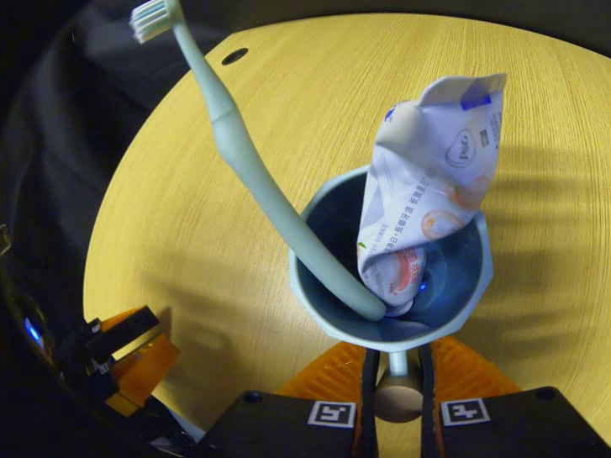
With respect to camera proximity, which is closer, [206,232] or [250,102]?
[206,232]

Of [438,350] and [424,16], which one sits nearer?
[438,350]

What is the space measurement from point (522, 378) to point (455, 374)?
0.105m

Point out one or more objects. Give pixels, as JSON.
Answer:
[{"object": "toothpaste", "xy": [431, 183]}, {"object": "cup", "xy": [389, 330]}, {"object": "toothbrush", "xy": [242, 150]}]

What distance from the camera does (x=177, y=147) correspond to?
337 mm

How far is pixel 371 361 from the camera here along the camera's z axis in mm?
99

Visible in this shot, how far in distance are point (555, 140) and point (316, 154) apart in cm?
21.7

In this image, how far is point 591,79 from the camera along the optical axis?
0.127 m

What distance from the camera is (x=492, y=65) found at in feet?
0.615

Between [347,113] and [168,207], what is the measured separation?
241 mm

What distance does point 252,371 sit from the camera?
0.201m

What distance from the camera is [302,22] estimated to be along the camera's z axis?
35.4 cm

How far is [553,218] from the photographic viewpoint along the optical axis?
13.1 centimetres

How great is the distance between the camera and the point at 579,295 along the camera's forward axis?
0.353 ft

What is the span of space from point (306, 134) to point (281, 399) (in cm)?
23.8

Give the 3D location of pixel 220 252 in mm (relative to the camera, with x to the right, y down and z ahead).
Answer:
(-82, 25, 245)

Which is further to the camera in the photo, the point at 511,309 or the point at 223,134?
the point at 511,309

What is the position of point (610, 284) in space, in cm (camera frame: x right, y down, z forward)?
(21.2, 5.5, 9.5)
